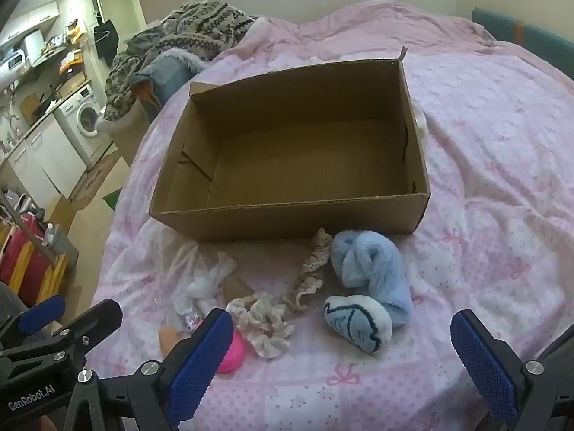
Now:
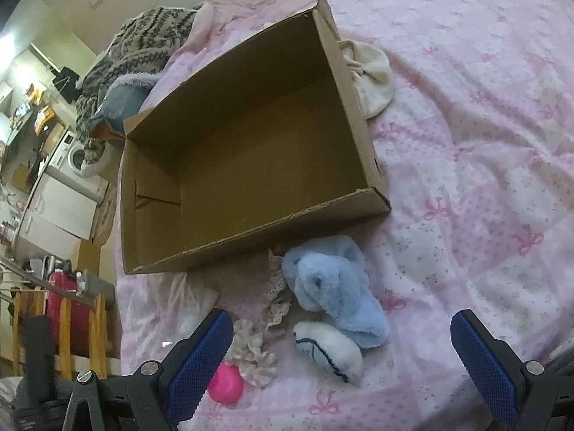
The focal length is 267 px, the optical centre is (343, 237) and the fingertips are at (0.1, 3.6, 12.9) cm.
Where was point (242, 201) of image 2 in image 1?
[282, 193]
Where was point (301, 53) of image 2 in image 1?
[371, 90]
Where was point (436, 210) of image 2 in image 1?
[451, 237]
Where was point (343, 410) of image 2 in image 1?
[363, 381]
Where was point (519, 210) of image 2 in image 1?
[514, 247]
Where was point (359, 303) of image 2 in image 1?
[397, 283]
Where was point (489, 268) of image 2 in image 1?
[487, 286]
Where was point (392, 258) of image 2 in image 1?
[414, 265]
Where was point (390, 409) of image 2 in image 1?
[407, 383]
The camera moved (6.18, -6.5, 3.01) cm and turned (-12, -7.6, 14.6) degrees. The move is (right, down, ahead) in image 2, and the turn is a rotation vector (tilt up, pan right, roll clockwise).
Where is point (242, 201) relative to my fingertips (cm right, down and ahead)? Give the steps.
In image 1: (282, 193)
Lens distortion: too large to triangulate
Depth by eye ≈ 29.4 cm
Right of the camera ≈ -11.8 cm
Down from the camera ≈ -4.2 cm
Offset = (right, down, depth) − fingertips = (-11.8, -4.2, 29.4) − (0.1, 3.6, 12.9) = (-11.9, -7.8, 16.5) cm
Between the fingers? no
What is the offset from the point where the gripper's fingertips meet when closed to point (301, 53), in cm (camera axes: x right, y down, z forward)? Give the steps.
In image 1: (371, 90)
Lens distortion: too large to triangulate
Depth by eye ≈ 22.2 cm
Right of the camera ≈ -4.3 cm
Down from the camera ≈ -18.7 cm
Offset = (right, down, depth) − fingertips = (-4.3, -18.7, 22.2) − (0.1, 3.6, 12.9) = (-4.4, -22.3, 9.3) cm
Between the fingers? no
